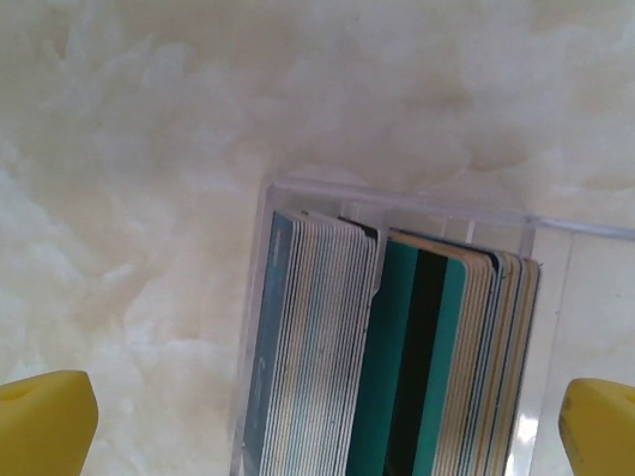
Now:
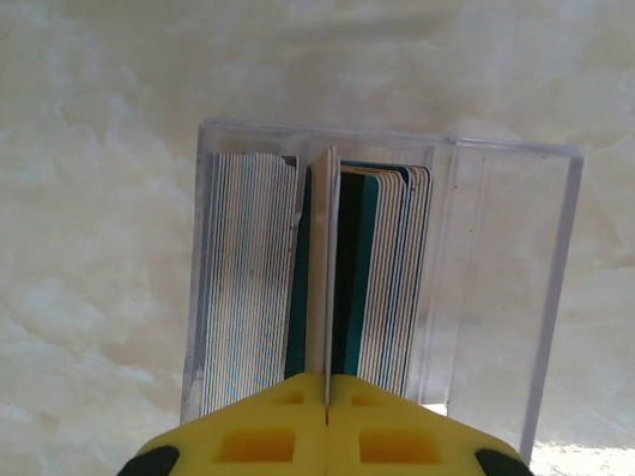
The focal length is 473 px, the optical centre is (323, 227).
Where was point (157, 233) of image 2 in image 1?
[43, 297]
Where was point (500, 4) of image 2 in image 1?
[327, 55]
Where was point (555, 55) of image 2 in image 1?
[383, 98]
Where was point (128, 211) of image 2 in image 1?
[16, 278]
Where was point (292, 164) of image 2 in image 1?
moved
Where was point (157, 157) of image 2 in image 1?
[38, 225]
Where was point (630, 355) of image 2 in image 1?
hidden
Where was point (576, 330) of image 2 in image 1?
hidden
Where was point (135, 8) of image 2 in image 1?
[12, 90]
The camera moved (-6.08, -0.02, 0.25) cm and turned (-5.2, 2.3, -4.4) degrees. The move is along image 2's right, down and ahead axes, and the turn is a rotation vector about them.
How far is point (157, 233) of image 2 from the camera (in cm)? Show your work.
Same point in image 1: (43, 297)
Lens distortion: small
Without the rotation = (43, 297) rotated by (5.2, -2.3, 4.4) degrees = (16, 232)
Parallax in x = 16 − 157 = -141 px
Pixels from centre = 16 − 323 = -307 px
Depth = (focal length × move right − pixels from centre × move ahead) / parallax = (473 × (-6.08) − (-307) × 0.25) / (-141) = (-2875.84 − (-76.75)) / (-141) = -2799.09 / (-141) = 19.9 cm
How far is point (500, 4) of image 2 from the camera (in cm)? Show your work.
Same point in image 1: (327, 55)
Lens distortion: small
Without the rotation = (327, 55) rotated by (5.2, -2.3, 4.4) degrees = (323, 5)
Parallax in x = 323 − 500 = -177 px
Pixels from centre = 323 − 323 = 0 px
Depth = (focal length × move right − pixels from centre × move ahead) / parallax = (473 × (-6.08) − 0 × 0.25) / (-177) = (-2875.84 − 0) / (-177) = -2875.84 / (-177) = 16.2 cm
